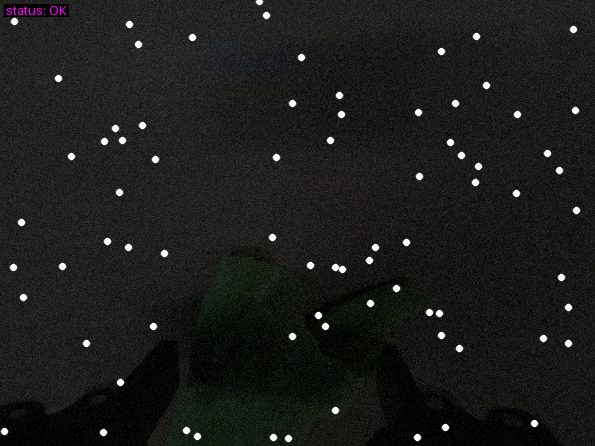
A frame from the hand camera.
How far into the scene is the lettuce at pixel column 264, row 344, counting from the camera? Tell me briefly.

It's about 12.7 centimetres away.

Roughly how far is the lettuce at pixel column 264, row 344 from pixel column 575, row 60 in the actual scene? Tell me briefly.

approx 13.6 centimetres

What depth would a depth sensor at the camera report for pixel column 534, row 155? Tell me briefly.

It's roughly 12.1 centimetres from the lens.

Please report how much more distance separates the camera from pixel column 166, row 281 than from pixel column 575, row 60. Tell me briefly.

Depth difference is 3.0 centimetres.

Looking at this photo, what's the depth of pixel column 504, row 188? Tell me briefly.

It's about 12.5 centimetres away.

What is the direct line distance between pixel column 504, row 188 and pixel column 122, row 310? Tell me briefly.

That's roughly 15.4 centimetres.

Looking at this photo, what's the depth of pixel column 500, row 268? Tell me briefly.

It's 13.6 centimetres away.

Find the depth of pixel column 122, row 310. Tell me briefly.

Roughly 14.7 centimetres.

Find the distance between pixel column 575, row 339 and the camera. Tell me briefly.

It's 14.6 centimetres away.

